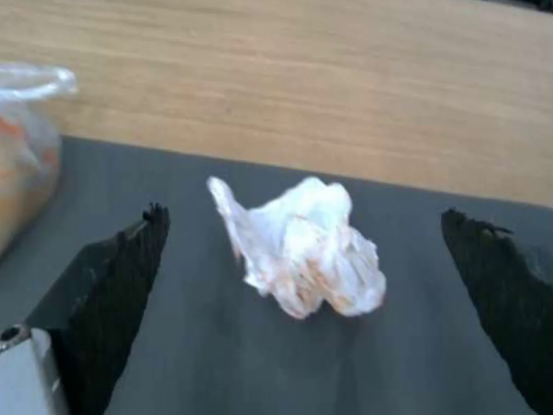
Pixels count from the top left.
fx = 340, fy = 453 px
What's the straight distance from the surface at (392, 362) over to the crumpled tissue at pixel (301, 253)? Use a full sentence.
Measured in 3D, the distance from the surface at (392, 362) to the crumpled tissue at pixel (301, 253) is 6.3 centimeters.
